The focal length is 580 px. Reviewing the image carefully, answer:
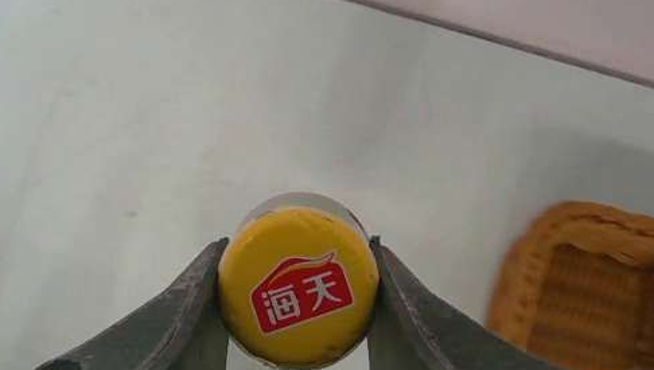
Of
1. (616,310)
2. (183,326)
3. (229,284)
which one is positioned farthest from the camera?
(616,310)

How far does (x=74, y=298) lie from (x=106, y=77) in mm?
156

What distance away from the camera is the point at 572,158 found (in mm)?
422

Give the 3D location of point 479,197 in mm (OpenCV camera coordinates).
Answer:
(106, 9, 411)

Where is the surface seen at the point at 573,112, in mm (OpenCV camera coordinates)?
(180, -53, 429)

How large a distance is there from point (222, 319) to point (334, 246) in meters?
0.03

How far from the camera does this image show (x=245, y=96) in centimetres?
41.5

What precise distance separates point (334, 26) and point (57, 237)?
0.809 feet

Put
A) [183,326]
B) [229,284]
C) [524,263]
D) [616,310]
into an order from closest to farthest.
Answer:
1. [183,326]
2. [229,284]
3. [524,263]
4. [616,310]

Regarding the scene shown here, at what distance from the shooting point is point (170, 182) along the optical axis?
15.64 inches

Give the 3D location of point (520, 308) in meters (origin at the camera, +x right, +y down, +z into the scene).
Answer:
(0.110, 0.071, 0.334)

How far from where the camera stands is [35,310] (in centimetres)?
37.2

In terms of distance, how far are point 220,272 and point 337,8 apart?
1.159 ft

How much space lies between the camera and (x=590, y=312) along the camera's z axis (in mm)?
387

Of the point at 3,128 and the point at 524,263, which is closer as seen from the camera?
the point at 524,263

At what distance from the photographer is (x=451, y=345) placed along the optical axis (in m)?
0.08

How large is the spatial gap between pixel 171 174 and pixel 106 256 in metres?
0.07

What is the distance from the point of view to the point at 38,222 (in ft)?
1.26

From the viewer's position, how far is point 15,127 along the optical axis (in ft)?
1.30

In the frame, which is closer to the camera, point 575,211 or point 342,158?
point 575,211

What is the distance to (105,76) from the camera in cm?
41.1
